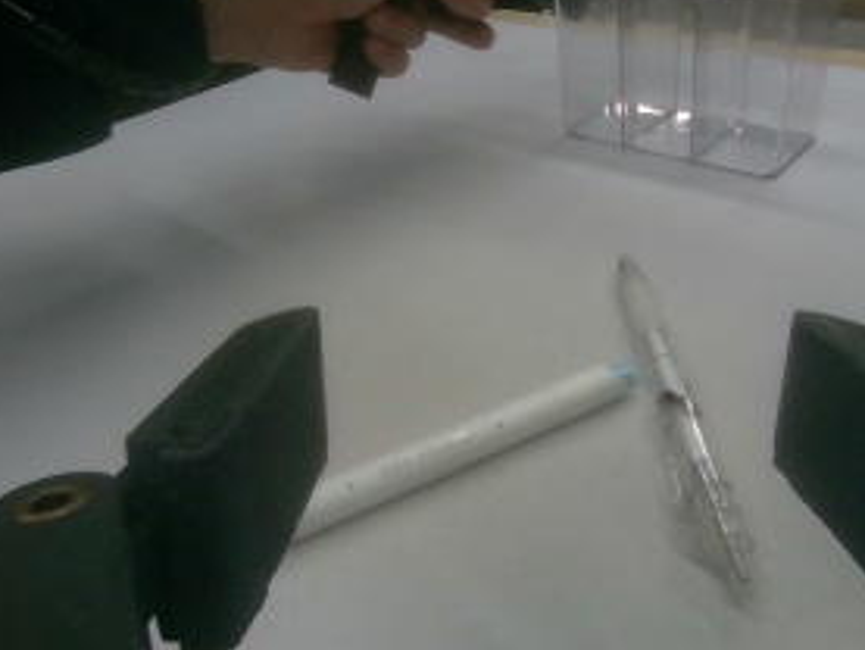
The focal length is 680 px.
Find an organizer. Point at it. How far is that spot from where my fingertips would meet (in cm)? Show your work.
Where the fingertips would meet: at (543, 343), depth ≈ 11.2 cm
Organizer: at (694, 7), depth ≈ 30.7 cm
Forward = object depth − fingertip depth = 30.7 − 11.2 = 19.5 cm
Right of the fingertips ≈ 8.4 cm
Down from the fingertips ≈ -14.0 cm
Total distance = √(forward² + right² + down²) = √(19.5² + 8.4² + (-14.0)²) = 25.4 cm
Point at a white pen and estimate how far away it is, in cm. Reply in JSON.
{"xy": [704, 492], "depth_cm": 19.3}
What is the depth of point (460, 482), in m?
0.207
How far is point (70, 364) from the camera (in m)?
0.279
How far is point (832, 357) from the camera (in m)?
0.085
